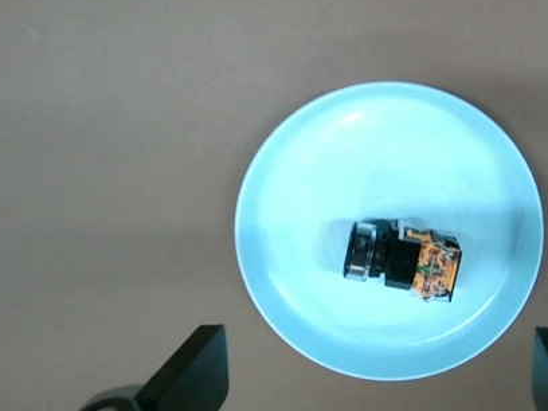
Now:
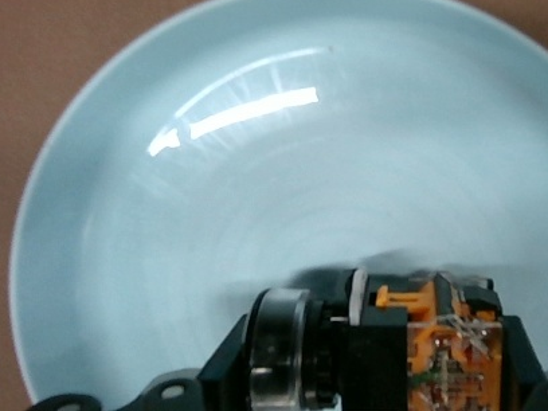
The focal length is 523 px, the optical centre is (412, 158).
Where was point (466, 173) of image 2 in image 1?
[450, 183]
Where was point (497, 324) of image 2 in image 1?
[457, 250]
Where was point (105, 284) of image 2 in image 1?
[264, 215]
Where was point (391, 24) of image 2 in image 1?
[425, 111]
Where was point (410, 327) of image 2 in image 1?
[422, 245]
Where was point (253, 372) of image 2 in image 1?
[347, 259]
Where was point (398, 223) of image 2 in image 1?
[414, 203]
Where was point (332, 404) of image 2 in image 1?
[378, 280]
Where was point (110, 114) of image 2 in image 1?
[286, 134]
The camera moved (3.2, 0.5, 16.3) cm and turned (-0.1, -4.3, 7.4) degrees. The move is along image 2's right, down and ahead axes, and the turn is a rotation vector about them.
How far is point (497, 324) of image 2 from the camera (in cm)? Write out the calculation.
Match in image 1: (457, 250)
Lens distortion: small
With the camera's turn undone = (457, 250) rotated by (0.1, 4.3, -7.4) degrees = (508, 241)
Parallax in y = 241 - 324 = -83 px
Pixels from centre = 241 - 158 = 83 px
Depth = (focal length * move down - pixels from centre * move ahead) / parallax = (523 * 0.5 - 83 * 16.3) / (-83) = (261.5 - 1352.9) / (-83) = -1091.4 / (-83) = 13.1 cm
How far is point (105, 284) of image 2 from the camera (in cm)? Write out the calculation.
Match in image 1: (264, 215)
Lens distortion: small
With the camera's turn undone = (264, 215) rotated by (0.1, 4.3, -7.4) degrees = (314, 229)
Parallax in x = 314 - 105 = 209 px
Pixels from centre = 314 - 412 = -98 px
Depth = (focal length * move right - pixels from centre * move ahead) / parallax = (523 * 3.2 - (-98) * 16.3) / 209 = (1673.6 - (-1597.4)) / 209 = 3271 / 209 = 15.7 cm
